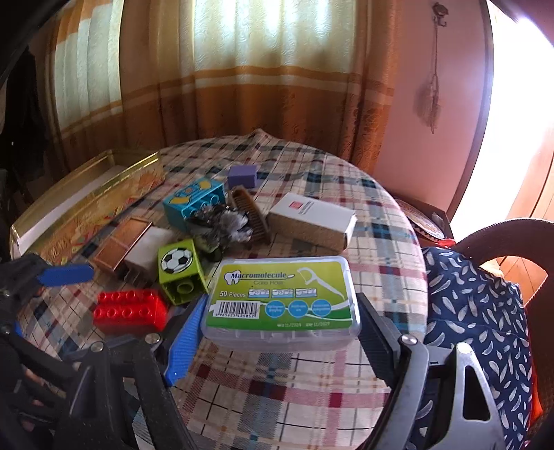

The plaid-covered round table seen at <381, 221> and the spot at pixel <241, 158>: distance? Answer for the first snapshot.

10.4 in.

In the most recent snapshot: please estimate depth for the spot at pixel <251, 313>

3.8 in.

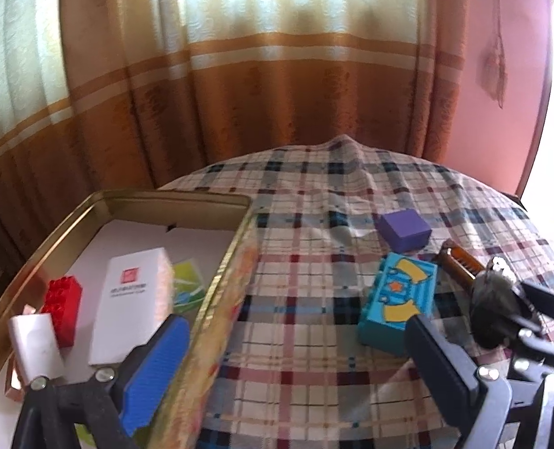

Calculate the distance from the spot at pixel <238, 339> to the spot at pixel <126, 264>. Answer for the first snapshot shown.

6.1 in.

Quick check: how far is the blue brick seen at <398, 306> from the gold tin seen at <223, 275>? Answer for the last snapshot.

4.2 in.

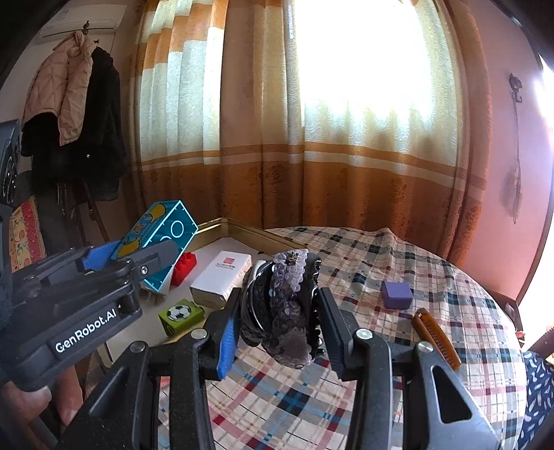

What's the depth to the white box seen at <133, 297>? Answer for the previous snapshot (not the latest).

5.1 in.

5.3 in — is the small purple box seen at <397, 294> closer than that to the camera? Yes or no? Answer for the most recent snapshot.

No.

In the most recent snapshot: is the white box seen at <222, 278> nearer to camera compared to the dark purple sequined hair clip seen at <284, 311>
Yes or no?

No.

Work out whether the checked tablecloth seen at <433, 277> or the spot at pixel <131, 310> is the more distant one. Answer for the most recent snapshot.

The checked tablecloth seen at <433, 277>.

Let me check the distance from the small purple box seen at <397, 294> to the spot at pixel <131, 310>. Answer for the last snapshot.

11.2 in.

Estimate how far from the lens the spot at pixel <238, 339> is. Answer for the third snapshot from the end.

3.6 in.

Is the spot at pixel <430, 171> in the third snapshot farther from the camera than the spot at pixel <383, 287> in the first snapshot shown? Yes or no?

Yes.

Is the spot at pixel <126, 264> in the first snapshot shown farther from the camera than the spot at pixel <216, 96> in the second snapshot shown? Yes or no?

No.

